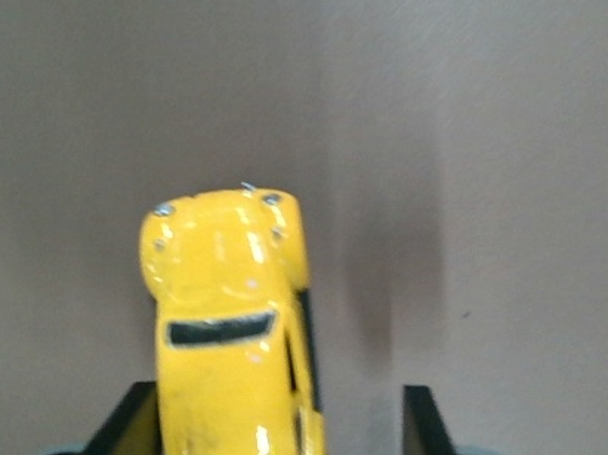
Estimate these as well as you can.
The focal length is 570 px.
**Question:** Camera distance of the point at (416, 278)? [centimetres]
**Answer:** 17.3 centimetres.

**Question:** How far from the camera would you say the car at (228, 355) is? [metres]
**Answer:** 0.131 metres.

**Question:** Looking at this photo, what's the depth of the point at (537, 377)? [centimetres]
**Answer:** 17.3 centimetres.

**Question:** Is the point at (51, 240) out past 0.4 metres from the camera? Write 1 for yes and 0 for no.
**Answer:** 0

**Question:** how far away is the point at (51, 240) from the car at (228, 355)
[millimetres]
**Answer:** 81 millimetres.

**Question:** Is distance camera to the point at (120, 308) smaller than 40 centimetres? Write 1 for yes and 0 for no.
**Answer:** 1

